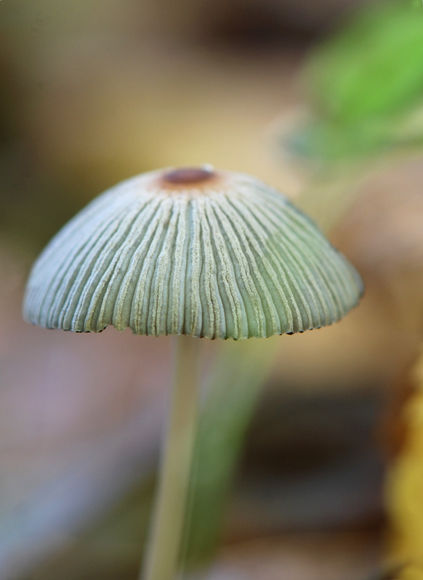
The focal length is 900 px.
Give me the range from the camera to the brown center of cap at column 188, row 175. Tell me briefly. About 5.9 cm from the camera.
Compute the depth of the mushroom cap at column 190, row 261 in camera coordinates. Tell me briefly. The mushroom cap at column 190, row 261 sits about 5.4 cm away.
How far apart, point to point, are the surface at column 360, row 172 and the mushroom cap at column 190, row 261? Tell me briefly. Approximately 2.6 cm.
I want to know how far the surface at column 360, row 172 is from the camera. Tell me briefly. Roughly 7.4 cm.
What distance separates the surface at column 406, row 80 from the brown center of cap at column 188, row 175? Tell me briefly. They're about 1.7 cm apart.
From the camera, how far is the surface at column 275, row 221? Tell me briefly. The camera is 5.8 cm from the surface at column 275, row 221.
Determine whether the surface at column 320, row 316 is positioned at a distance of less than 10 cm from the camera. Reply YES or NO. YES
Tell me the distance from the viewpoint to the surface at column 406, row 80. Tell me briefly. Roughly 6.2 cm.
